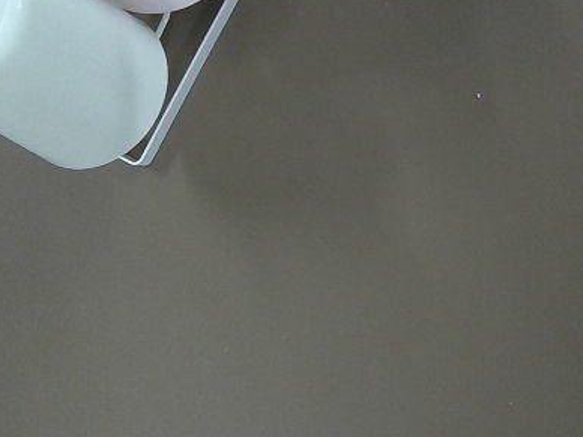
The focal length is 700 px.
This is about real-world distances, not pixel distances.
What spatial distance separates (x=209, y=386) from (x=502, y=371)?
0.159 metres

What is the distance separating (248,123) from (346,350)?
0.443 ft

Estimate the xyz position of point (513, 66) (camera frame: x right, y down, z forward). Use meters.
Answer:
(0.117, -0.080, 0.360)

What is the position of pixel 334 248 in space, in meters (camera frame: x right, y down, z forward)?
(0.023, 0.016, 0.380)

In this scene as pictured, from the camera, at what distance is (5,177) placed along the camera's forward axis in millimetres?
413

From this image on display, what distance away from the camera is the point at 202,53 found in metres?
0.382

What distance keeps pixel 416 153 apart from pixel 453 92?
0.038m

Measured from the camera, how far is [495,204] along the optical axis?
1.196 ft

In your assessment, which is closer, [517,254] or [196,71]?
[517,254]

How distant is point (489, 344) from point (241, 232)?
0.146 metres

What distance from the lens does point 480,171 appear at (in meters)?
0.365

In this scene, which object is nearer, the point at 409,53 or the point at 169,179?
the point at 409,53

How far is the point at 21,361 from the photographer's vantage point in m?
0.415

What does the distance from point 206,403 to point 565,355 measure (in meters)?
0.195

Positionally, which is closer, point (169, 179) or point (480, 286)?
point (480, 286)

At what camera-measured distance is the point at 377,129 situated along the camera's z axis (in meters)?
0.374

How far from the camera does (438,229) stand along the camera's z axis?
0.370m

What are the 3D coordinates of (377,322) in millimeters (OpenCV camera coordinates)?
(47, 56, 378)

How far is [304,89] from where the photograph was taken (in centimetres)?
38.0

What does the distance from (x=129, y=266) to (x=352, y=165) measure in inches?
5.42

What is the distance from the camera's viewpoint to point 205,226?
39.3 centimetres
